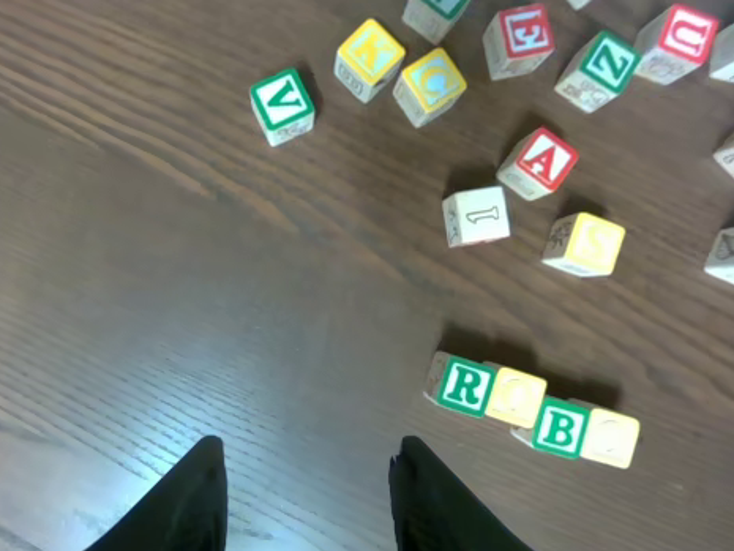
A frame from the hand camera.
[request] Judging by the image, how wide do you think the yellow cube at (611, 431) is? Say it as you would aloud.
[reply] three centimetres
[request] Looking at the picture, what's the actual width of the block at (370, 54)? Say it as you would aloud.
[reply] four centimetres
[request] How far away does the block at (370, 54) sit from the point where this was shot? Say it as you would aloud.
[reply] thirty centimetres
